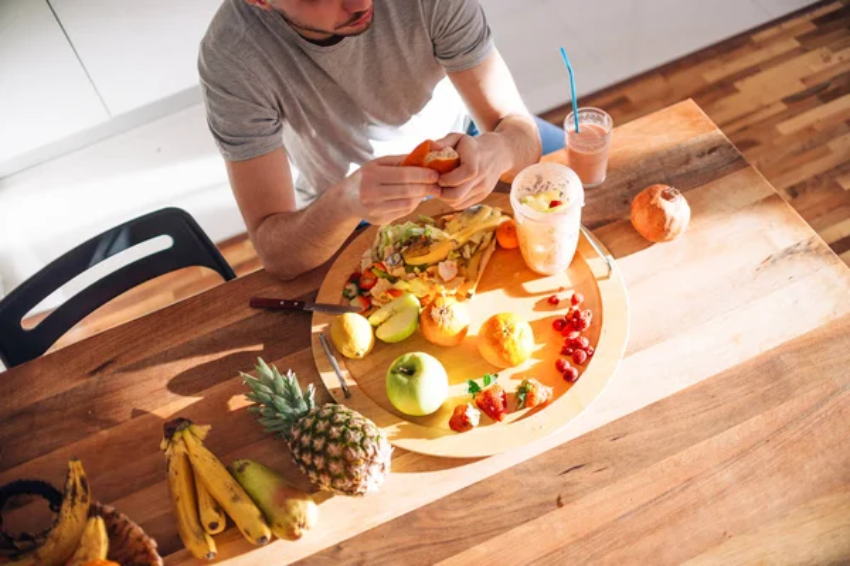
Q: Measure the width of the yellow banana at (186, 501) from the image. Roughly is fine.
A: 3 cm.
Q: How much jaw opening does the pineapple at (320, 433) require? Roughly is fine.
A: 9 cm.
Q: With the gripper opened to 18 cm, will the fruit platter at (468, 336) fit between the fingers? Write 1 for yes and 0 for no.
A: 0
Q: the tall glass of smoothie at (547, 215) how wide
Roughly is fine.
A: 9 cm.
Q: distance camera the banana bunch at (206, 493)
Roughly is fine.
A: 133 cm.
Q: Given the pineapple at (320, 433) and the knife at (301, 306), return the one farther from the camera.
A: The knife.
